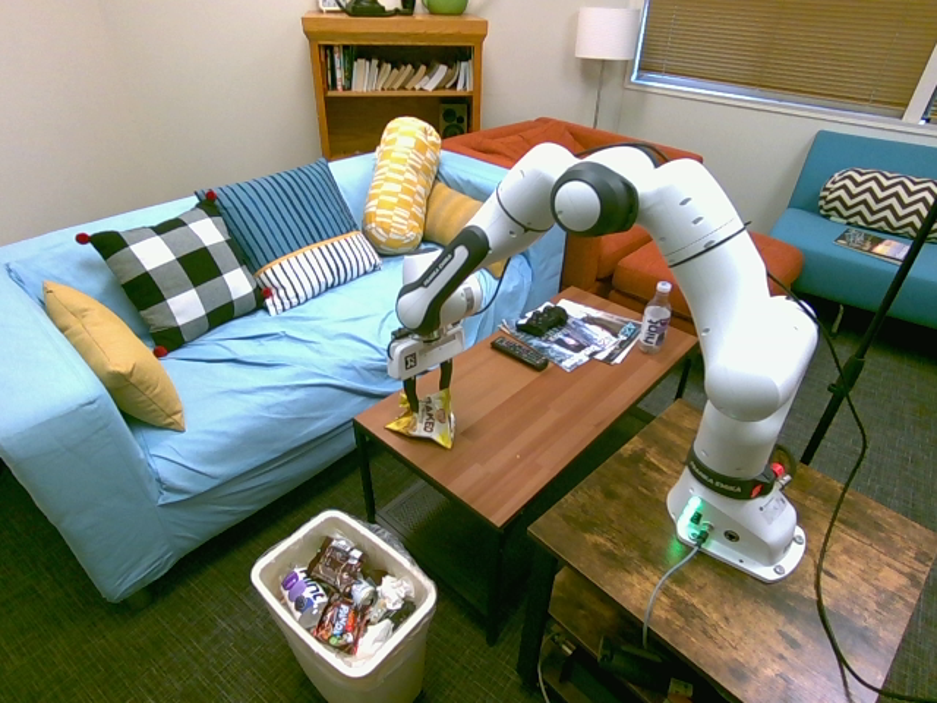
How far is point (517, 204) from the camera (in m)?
0.905
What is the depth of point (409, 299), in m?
1.047
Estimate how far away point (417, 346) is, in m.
1.206
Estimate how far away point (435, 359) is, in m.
1.255
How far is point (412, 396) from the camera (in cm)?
125.3
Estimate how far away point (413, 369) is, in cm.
121.4
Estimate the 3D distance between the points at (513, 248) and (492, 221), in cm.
5.6
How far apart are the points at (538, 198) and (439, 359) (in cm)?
48.4
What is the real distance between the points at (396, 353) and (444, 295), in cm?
22.3
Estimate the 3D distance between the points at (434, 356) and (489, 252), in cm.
36.0
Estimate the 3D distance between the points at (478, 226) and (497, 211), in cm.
4.0
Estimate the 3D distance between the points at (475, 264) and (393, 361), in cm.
32.1
